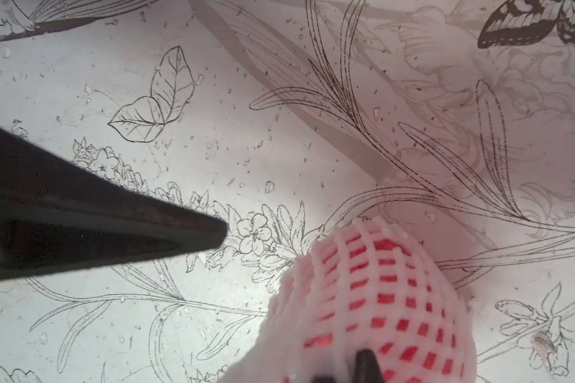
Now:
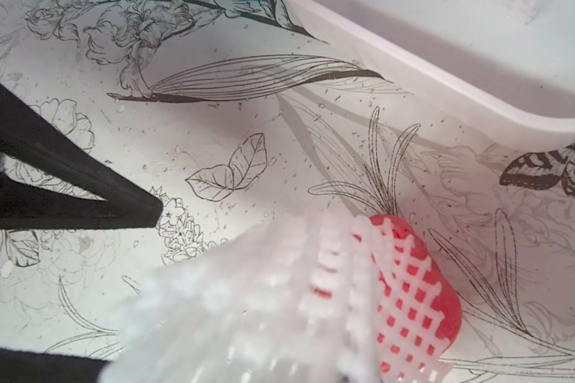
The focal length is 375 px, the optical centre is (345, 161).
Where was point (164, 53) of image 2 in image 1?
out of view
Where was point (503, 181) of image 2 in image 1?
[483, 43]
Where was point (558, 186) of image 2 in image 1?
[553, 34]
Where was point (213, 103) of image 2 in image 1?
[110, 20]
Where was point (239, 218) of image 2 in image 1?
[180, 155]
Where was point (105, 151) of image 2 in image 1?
[8, 110]
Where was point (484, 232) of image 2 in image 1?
[465, 113]
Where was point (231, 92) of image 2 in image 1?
out of view
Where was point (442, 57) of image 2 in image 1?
out of view
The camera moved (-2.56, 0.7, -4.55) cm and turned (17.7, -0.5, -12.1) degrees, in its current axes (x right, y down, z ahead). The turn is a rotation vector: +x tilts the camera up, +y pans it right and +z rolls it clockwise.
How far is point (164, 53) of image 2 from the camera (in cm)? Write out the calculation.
In image 1: out of view, so can't triangulate
Depth by eye ≈ 32.0 cm
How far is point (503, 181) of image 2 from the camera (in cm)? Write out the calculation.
In image 1: (483, 43)
Lens distortion: small, but non-square pixels can throw off triangulation
Depth by eye ≈ 22.6 cm
